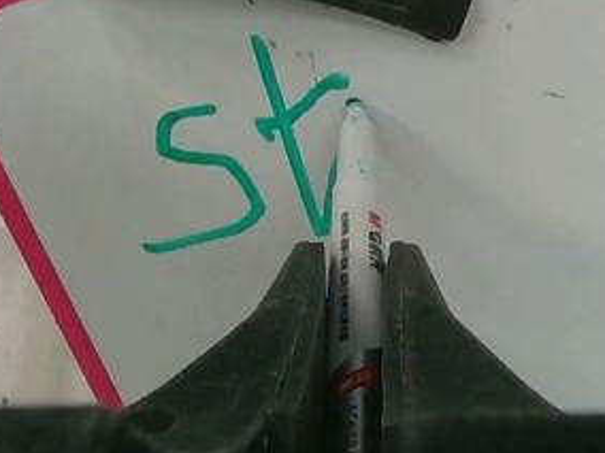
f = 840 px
Could you work out the distance between the white marker near [354, 194] and the point at [224, 71]? (in millimeters) Roughly is fine.
Answer: 56
Answer this for the image: the point at [233, 254] closer to the camera than the white marker near [354, 194]? True or false?
Answer: False
Depth check: which is nearer the camera, the point at [322, 15] or the point at [162, 362]?
Answer: point at [322, 15]
Estimate the distance that separates the point at [322, 15] and the point at [233, 254]. (in millimeters) Roughly is fine.
Answer: 63
